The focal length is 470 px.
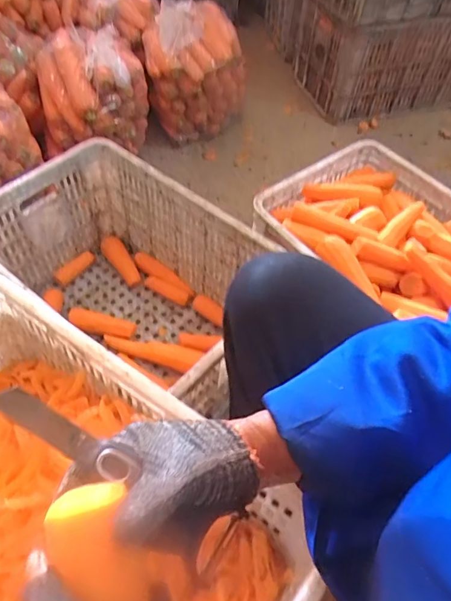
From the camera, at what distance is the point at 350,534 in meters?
0.371

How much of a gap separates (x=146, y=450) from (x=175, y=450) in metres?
0.021

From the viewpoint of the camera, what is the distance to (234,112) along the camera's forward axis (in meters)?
1.450

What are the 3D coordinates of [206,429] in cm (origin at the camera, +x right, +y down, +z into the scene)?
(-1.4, 9.3, 33.0)

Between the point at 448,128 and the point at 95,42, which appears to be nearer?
the point at 95,42

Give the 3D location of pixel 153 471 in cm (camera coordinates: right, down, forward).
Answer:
(-4.5, 10.7, 28.6)

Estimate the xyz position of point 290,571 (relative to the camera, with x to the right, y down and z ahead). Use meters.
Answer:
(0.086, 0.361, 0.604)

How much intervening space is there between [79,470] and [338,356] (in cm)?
21.5

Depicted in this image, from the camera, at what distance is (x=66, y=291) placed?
105.2 centimetres

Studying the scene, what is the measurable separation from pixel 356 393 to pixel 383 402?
20 mm

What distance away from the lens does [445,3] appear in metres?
1.315

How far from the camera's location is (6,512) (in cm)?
58.5

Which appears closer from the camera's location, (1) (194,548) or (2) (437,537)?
(2) (437,537)

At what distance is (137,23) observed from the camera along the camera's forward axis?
1362 mm

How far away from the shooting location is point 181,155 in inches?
56.10

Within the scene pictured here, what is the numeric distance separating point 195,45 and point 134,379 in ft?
3.282

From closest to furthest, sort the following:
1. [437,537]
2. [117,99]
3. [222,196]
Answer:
1. [437,537]
2. [117,99]
3. [222,196]

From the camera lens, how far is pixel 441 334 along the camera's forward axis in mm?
354

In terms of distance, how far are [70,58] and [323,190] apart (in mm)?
718

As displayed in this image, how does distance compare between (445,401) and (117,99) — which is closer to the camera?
(445,401)

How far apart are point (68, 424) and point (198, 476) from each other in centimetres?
9.9

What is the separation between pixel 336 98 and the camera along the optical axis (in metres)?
1.624

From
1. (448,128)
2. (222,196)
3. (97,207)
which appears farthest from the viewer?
(448,128)
